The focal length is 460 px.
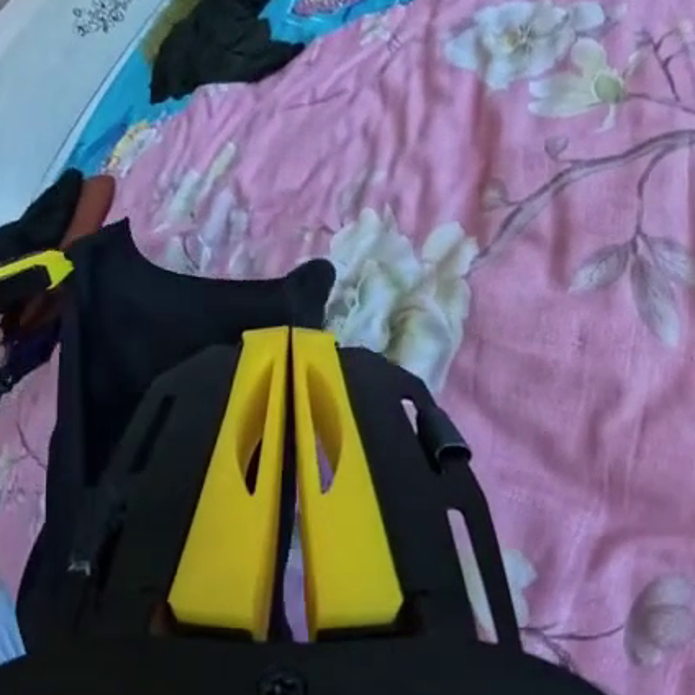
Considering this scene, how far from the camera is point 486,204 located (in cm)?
29.5

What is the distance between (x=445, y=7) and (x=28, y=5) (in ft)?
5.288

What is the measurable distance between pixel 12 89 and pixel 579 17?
162.7 centimetres

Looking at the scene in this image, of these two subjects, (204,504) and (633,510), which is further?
(633,510)

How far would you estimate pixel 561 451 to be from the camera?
22.1 centimetres

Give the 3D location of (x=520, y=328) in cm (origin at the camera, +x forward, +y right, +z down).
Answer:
(25.5, 9.9, -1.0)

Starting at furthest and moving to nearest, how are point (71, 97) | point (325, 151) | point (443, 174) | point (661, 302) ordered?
1. point (71, 97)
2. point (325, 151)
3. point (443, 174)
4. point (661, 302)

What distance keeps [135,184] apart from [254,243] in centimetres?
43.3

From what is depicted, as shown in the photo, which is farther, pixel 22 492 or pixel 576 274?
pixel 22 492

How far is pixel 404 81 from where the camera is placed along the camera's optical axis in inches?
15.08

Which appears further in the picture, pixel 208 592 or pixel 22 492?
pixel 22 492

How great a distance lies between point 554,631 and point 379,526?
17.6 centimetres

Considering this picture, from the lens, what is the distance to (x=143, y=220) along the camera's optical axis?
61.5 centimetres

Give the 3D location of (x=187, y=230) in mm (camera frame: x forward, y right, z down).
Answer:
(519, -190, -141)

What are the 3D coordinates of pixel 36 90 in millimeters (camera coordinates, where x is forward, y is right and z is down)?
(1164, -1016, -863)

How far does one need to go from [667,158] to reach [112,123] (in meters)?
1.373

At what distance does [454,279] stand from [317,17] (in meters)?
0.537

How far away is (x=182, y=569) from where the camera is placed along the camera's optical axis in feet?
0.203

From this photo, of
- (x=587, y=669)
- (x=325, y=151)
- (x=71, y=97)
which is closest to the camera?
(x=587, y=669)

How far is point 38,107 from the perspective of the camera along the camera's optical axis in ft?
3.867

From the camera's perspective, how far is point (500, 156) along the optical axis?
0.296m

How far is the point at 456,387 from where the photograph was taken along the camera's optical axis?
0.877 ft

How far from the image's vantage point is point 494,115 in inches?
12.14
